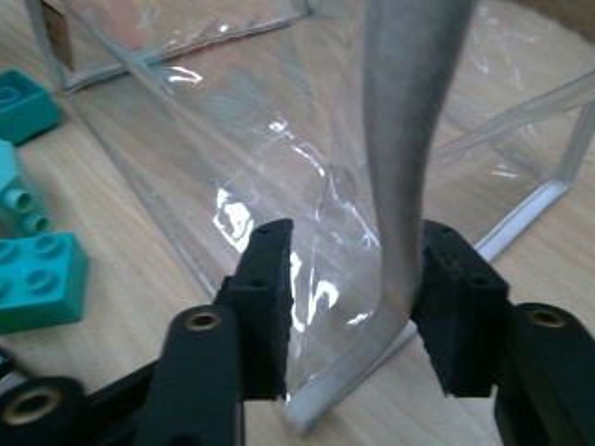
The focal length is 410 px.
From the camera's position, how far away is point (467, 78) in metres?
0.29

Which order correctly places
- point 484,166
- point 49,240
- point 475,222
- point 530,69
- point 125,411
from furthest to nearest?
point 530,69 > point 484,166 > point 475,222 > point 49,240 > point 125,411

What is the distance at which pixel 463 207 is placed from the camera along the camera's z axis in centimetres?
21.2

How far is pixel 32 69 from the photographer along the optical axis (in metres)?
0.27

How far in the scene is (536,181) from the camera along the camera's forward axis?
0.23 meters

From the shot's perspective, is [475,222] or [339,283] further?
[475,222]

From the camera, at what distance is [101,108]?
0.817 feet

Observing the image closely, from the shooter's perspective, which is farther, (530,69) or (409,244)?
(530,69)

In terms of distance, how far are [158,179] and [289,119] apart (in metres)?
0.09

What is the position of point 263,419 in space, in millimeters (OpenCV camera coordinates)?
(-12, 70, 144)

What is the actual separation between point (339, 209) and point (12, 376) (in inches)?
5.72

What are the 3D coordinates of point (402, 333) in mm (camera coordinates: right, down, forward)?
(44, 46, 167)

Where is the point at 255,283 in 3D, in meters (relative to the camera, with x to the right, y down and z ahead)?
(-0.008, 0.011, 0.075)

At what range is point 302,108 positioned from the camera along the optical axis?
0.26m

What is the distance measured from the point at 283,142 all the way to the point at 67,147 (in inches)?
4.64

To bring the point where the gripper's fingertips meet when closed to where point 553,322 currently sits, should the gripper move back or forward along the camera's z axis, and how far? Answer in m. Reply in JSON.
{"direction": "back", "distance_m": 0.047}

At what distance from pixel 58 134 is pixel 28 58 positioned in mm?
92

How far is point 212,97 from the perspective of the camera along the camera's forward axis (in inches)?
10.27

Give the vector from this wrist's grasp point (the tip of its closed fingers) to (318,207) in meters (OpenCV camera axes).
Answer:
(-0.003, -0.015, 0.095)

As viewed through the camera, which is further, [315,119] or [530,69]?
[530,69]

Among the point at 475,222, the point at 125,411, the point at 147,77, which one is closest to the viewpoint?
the point at 125,411

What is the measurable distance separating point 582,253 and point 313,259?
138 mm

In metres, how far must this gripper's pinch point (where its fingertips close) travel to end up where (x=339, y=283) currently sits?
0.07

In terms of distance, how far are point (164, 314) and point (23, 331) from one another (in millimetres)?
53

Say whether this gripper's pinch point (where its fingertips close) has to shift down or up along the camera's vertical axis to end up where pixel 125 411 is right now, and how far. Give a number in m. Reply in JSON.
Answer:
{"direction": "down", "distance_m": 0.022}

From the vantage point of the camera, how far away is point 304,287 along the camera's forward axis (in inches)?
7.05

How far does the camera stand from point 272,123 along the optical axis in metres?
0.25
